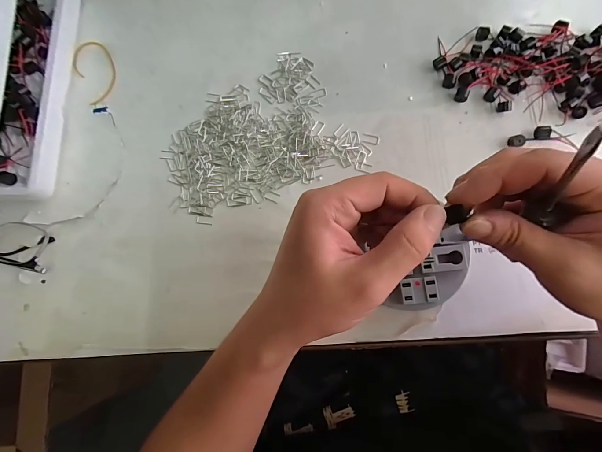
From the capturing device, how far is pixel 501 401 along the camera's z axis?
1.309 feet

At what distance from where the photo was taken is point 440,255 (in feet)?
0.91

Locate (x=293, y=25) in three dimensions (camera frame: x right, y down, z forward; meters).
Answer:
(-0.008, -0.214, 0.343)

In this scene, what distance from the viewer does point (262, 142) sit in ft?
1.04

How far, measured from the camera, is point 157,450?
250 mm

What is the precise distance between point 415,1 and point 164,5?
0.911ft

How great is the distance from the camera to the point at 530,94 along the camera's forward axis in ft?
1.02

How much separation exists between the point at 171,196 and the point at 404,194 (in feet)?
0.74

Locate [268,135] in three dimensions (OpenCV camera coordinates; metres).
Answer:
(-0.032, -0.089, 0.318)

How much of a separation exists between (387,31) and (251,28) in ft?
0.47

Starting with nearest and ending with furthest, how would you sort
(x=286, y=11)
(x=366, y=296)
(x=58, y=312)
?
(x=366, y=296), (x=58, y=312), (x=286, y=11)

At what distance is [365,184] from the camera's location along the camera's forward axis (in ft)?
0.60

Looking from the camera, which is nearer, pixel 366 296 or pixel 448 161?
pixel 366 296

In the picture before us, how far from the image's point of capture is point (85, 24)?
35.2 cm

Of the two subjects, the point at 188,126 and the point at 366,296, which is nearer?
the point at 366,296

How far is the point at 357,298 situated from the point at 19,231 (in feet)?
1.09

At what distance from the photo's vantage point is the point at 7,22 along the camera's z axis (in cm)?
28.3

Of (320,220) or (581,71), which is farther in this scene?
(581,71)

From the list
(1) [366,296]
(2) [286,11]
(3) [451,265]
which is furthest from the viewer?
(2) [286,11]

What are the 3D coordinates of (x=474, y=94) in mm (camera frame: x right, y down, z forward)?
(172, -130, 317)

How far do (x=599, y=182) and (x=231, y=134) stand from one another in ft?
0.92

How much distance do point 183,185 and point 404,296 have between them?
0.753 ft

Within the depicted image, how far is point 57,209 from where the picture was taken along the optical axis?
0.31 metres
